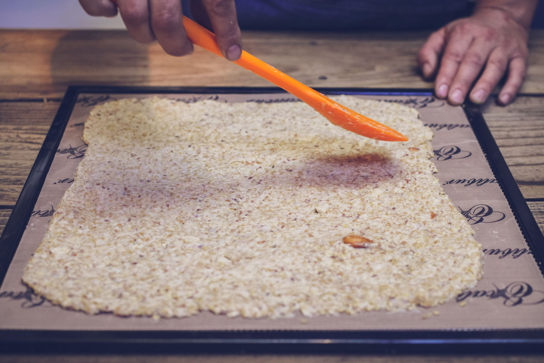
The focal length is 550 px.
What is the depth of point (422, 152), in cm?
48.8
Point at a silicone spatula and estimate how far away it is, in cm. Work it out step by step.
Position in the image: (297, 89)
Edges: (183, 24), (407, 140)
Span in the image = sqrt((407 - 183)^2 + (140 - 24)^2) = 252 px
True span: about 20.0 cm
Depth = focal length * true span / span in the image = 550 * 20.0 / 252 = 43.7 cm
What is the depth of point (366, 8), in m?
0.627
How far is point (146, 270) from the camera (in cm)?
40.2
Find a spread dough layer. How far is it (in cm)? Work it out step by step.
Position in the image: (251, 213)
Edges: (55, 213), (467, 223)
Span in the image = sqrt((467 - 55)^2 + (223 - 213)^2) = 412 px
True span: about 32.5 cm
Depth = focal length * true span / span in the image = 550 * 32.5 / 412 = 43.4 cm
